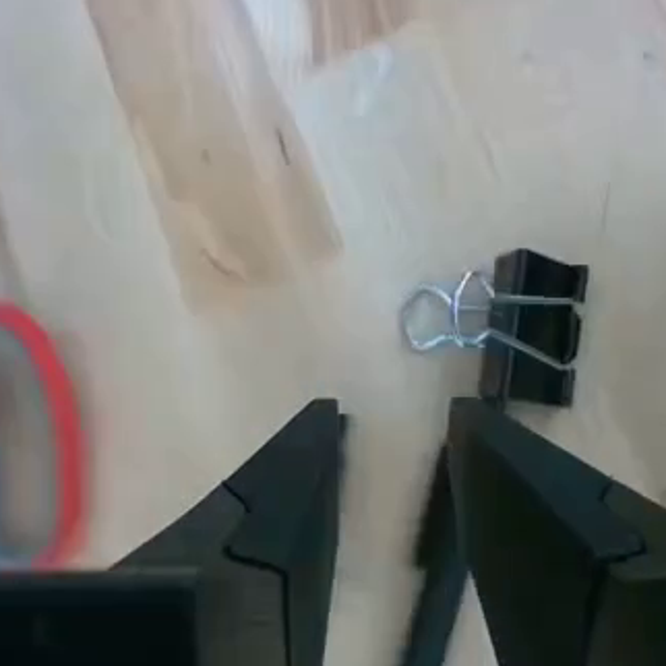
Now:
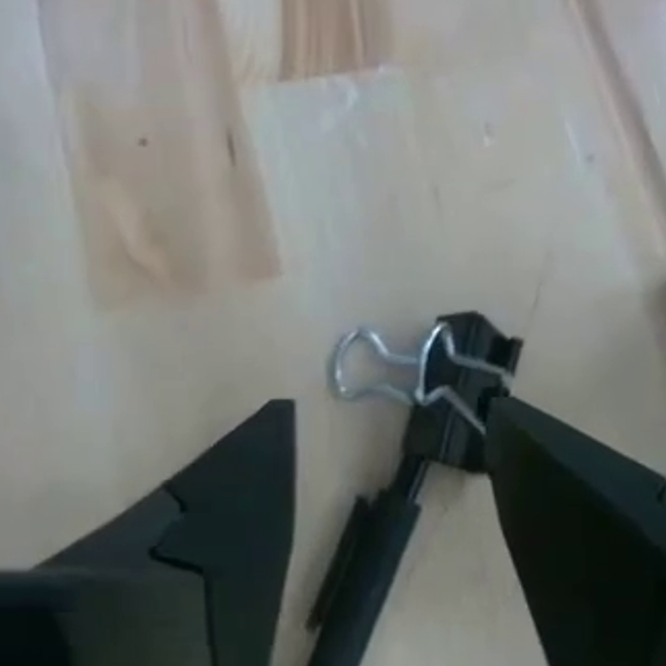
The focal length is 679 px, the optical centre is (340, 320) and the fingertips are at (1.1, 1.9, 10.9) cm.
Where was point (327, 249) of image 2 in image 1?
[382, 216]
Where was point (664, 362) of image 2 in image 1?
out of view
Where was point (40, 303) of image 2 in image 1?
[150, 318]
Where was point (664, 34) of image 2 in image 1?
out of view
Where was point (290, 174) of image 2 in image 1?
[337, 154]
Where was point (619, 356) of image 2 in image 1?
out of view
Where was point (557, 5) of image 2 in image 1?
out of view
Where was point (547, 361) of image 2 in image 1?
[626, 279]
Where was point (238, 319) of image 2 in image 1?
[311, 299]
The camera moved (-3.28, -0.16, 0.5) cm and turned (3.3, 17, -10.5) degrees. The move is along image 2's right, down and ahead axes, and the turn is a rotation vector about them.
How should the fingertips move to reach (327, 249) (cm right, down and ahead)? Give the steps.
Match in image 1: (382, 216)
Lens distortion: small
With the camera's turn undone = (382, 216) rotated by (-3.3, -17, 10.5) degrees = (194, 245)
Parallax in x = 194 - 327 = -133 px
Pixels from centre = 194 - 340 = -146 px
Depth = (focal length · move right - pixels from centre · move ahead) / parallax = (679 · (-3.28) - (-146) · 0.5) / (-133) = (-2227.12 - (-73)) / (-133) = -2154.12 / (-133) = 16.2 cm
Right of the camera = (x - centre x) · depth / focal length = (327 - 340) · 16.2 / 679 = -0.3 cm
Down from the camera = (y - centre y) · depth / focal length = (249 - 320) · 16.2 / 679 = -1.7 cm
From the fingertips = (right, down, depth) - fingertips = (-0.3, -1.7, 16.2) - (1.1, 1.9, 10.9) = (-1.4, -3.6, 5.3) cm
Between the fingers? no
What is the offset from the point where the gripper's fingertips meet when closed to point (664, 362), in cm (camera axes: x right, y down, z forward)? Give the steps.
Match in image 1: out of view, so can't triangulate
Depth ≈ 16.8 cm
Right of the camera = (x - centre x) · depth / focal length = (664 - 340) · 16.8 / 679 = 8.0 cm
Down from the camera = (y - centre y) · depth / focal length = (362 - 320) · 16.8 / 679 = 1.0 cm
From the fingertips = (right, down, depth) - fingertips = (8.0, 1.0, 16.8) - (1.1, 1.9, 10.9) = (6.9, -0.9, 5.9) cm
Between the fingers? no
